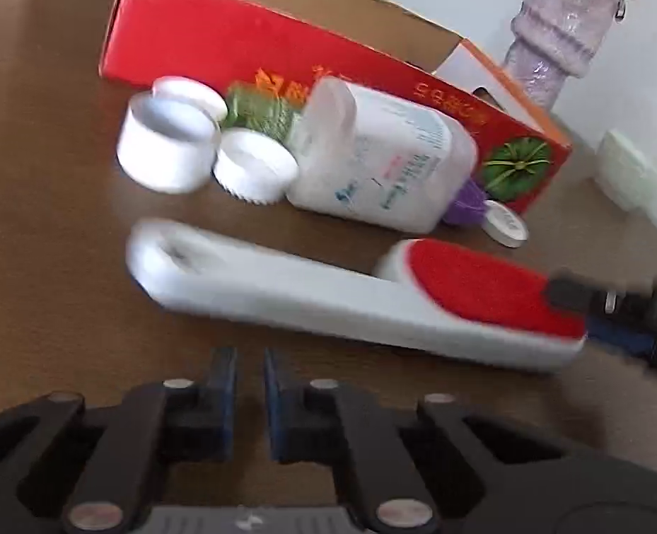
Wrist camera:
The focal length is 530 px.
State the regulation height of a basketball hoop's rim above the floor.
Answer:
A regulation basketball rim is 10 feet (about 3.05 metres) above the floor.
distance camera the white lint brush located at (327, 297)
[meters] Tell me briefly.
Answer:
Maybe 0.179 metres.
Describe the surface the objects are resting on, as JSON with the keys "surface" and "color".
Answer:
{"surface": "tabletop", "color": "brown"}
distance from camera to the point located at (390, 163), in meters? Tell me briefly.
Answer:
Maybe 0.240 metres.
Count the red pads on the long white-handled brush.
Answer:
One
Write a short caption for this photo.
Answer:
Robot gripper facing a cluttered tabletop
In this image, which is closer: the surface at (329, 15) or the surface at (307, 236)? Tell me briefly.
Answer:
The surface at (307, 236), it seems.
